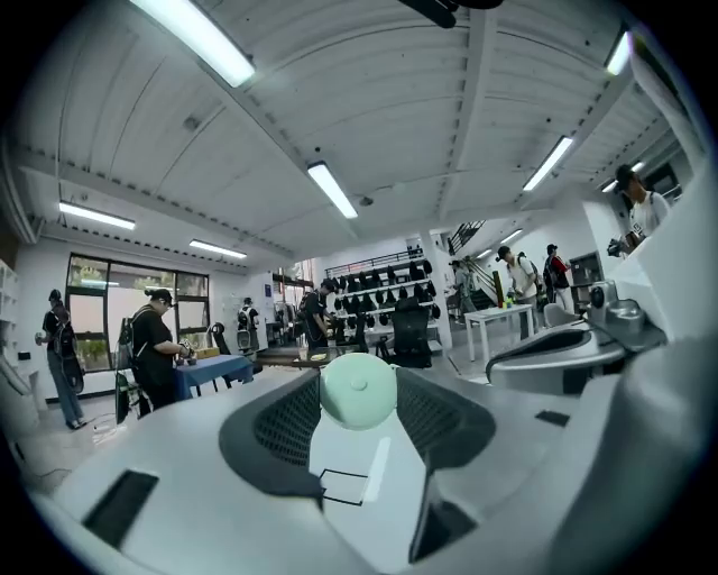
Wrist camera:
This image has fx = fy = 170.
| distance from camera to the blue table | 1.18 m |
